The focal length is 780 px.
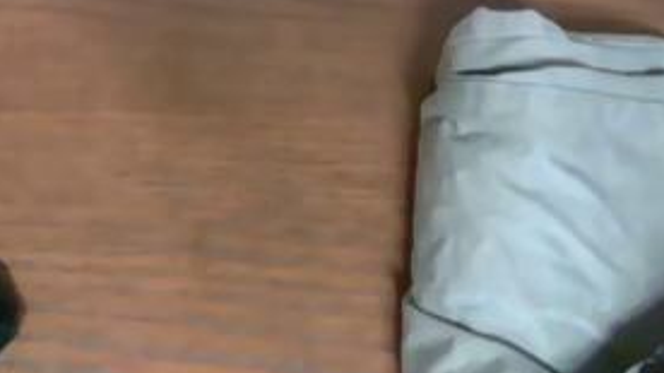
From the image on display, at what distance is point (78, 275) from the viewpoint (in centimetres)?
36.9

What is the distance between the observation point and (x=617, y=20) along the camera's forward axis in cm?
44.0

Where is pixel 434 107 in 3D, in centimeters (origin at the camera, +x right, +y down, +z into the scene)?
(4.8, -3.8, 37.6)

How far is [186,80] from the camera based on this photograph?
0.395 meters

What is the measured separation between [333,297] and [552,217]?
108 millimetres

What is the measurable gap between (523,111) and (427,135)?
45 millimetres

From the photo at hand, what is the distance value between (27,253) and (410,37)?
224 mm

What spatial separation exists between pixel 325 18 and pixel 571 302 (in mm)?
186

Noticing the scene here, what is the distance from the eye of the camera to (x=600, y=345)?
35.5cm

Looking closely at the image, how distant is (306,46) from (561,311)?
0.587 ft

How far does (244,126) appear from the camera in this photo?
0.395 meters

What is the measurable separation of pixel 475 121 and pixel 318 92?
8.5 centimetres

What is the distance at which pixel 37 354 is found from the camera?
14.12 inches

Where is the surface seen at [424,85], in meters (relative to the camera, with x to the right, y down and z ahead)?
(0.048, -0.054, 0.415)

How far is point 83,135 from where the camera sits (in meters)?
0.382

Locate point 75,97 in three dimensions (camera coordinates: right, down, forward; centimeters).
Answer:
(-13.0, -4.5, 38.5)

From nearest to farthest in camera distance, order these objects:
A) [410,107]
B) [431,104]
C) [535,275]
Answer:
[535,275] → [431,104] → [410,107]

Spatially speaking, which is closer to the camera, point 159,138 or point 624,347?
point 624,347

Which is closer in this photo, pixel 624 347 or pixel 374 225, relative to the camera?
pixel 624 347

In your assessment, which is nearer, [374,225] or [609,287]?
[609,287]

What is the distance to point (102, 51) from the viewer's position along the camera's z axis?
0.392 m

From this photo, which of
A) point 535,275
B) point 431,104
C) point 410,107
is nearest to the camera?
point 535,275

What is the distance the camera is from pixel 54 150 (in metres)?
0.378
